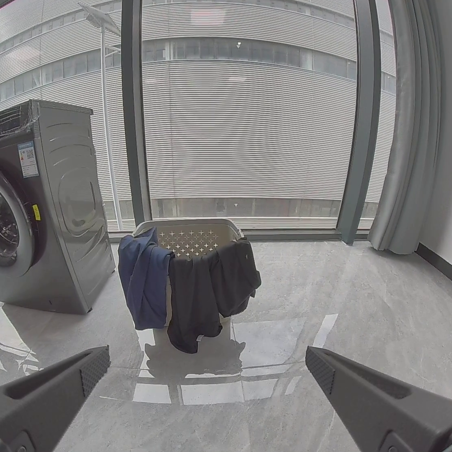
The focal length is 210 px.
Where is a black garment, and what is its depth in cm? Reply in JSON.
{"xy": [214, 283], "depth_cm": 64.5}
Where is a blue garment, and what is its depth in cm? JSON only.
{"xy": [143, 263], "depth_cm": 59.3}
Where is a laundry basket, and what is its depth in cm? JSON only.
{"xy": [189, 237], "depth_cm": 87.7}
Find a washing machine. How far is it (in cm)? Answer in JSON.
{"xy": [21, 170], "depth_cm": 52.7}
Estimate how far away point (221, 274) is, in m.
0.638
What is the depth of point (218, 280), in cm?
64.2
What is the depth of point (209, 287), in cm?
64.3
